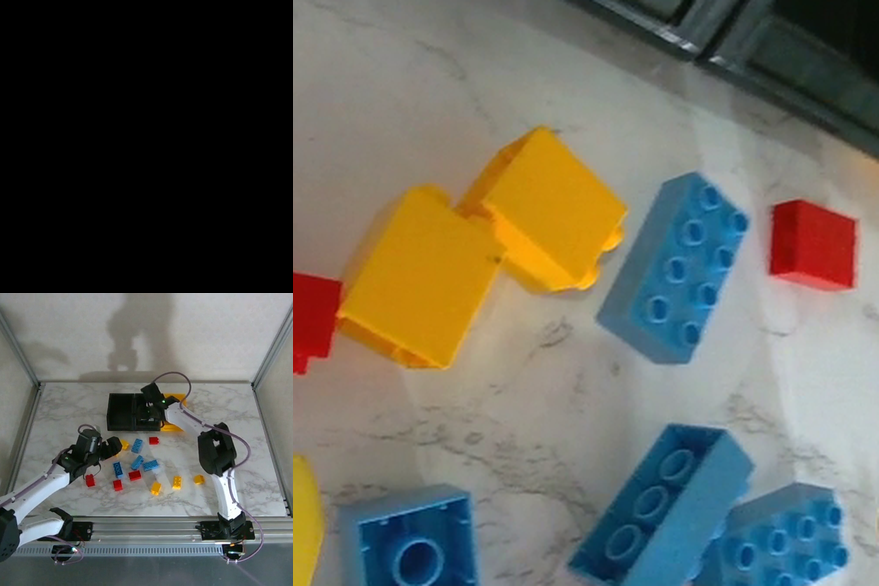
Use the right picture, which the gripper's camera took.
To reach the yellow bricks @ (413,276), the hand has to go left.
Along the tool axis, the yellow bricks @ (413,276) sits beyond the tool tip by 9 cm.
